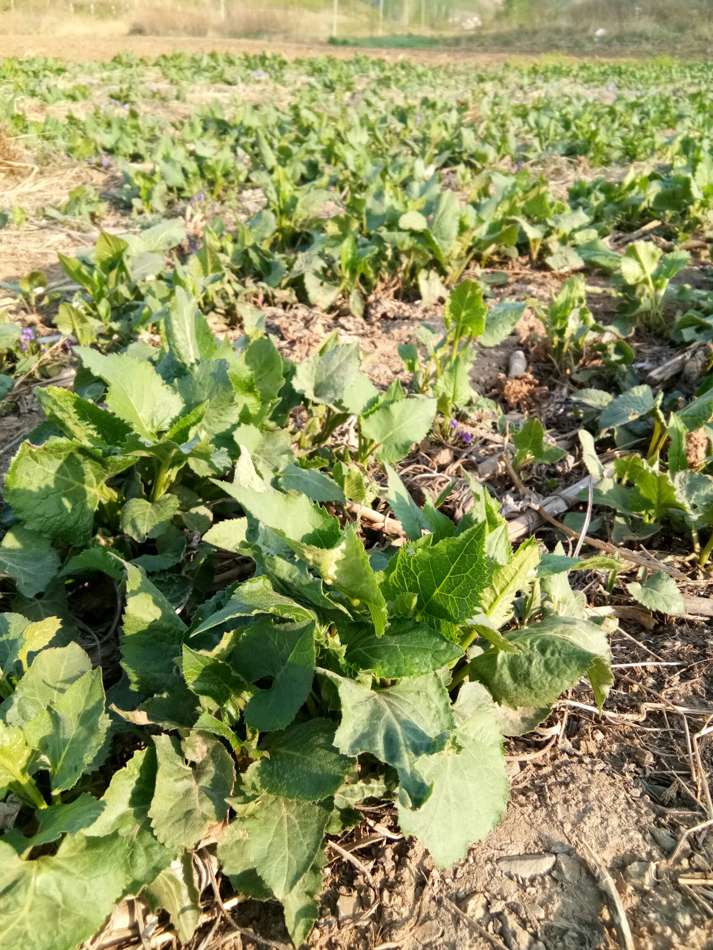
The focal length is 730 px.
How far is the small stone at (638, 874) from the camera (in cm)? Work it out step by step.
Endpoints: (623, 876), (656, 876)
Physical size ≈ 2.1 cm
Size in the image = 656 - 623 = 33 px
Depth = focal length × physical size / size in the image = 730 × 2.1 / 33 = 46.5 cm
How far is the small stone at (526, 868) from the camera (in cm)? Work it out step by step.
Endpoints: (496, 865), (556, 859)
Physical size ≈ 3.9 cm
Size in the image = √((556 - 496)² + (865 - 859)²) = 60 px
Depth = focal length × physical size / size in the image = 730 × 3.9 / 60 = 47.5 cm
